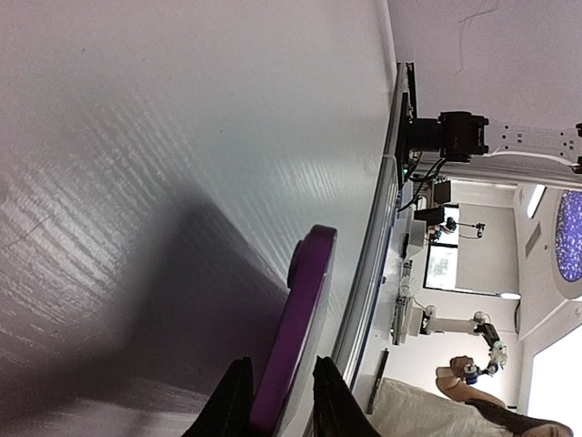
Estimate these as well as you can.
<question>What depth would a depth sensor at the camera report for pixel 221,369?
Options: 7.1 cm | 4.4 cm | 11.5 cm | 2.7 cm</question>
<answer>11.5 cm</answer>
<question>how far between pixel 313,123 and pixel 221,369
Options: 6.9 cm | 13.8 cm</question>
<answer>13.8 cm</answer>
<question>Verify: pixel 136,309 has smaller depth from the camera than pixel 262,314.
Options: No | Yes</question>
<answer>Yes</answer>
